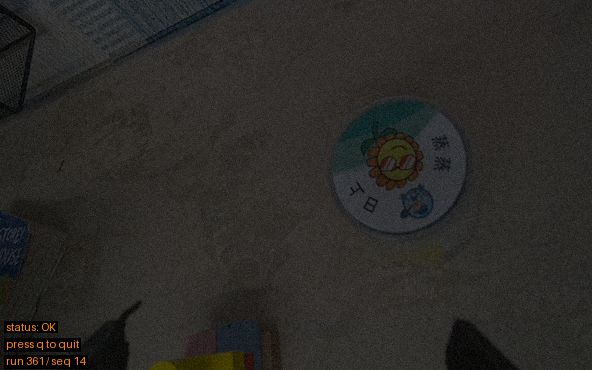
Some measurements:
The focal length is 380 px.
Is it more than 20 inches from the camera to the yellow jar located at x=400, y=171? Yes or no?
no

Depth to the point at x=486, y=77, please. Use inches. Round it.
I'd say 12 inches.

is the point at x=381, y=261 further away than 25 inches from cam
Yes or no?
no

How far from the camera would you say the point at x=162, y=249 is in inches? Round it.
Estimated at 15 inches.

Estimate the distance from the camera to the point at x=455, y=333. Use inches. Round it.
Approximately 4 inches.

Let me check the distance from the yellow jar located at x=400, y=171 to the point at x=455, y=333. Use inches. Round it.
That's roughly 5 inches.

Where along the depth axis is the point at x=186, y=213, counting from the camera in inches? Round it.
Its depth is about 15 inches.

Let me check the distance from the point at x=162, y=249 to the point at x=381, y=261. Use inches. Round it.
Looks like 8 inches.

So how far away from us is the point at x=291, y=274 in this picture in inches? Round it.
Depth: 13 inches.

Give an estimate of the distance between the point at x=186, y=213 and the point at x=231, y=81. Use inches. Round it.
Roughly 6 inches in a straight line.

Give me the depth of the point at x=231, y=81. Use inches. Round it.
16 inches, roughly.

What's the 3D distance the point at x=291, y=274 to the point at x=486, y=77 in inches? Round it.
Close to 9 inches.

